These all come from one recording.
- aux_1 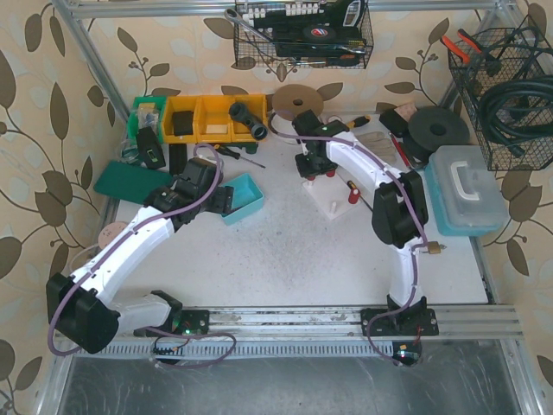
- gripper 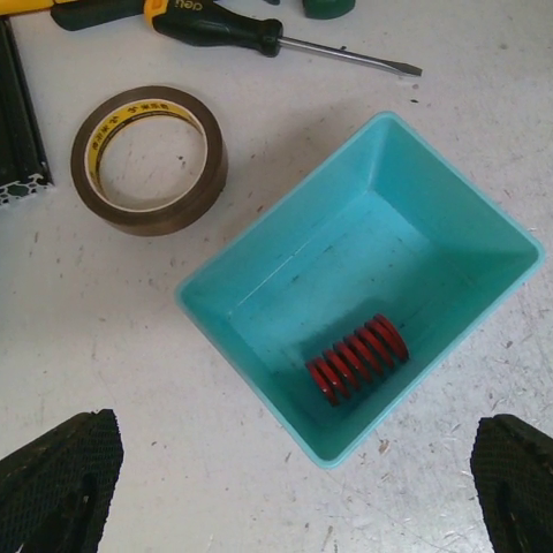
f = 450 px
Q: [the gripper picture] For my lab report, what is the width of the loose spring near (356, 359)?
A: Approximately 2.8 cm.
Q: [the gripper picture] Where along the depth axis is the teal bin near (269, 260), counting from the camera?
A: Approximately 26.3 cm.
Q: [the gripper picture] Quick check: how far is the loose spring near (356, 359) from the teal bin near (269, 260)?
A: Approximately 7.6 cm.
